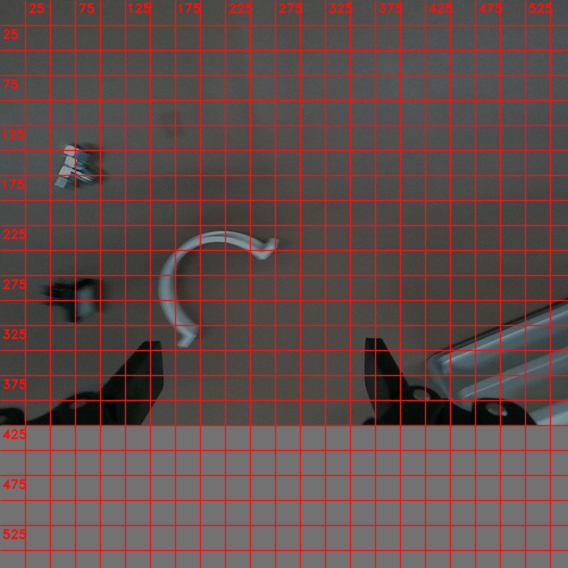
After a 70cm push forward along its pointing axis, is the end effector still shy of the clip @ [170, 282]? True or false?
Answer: false
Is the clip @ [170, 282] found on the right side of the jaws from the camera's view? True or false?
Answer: false
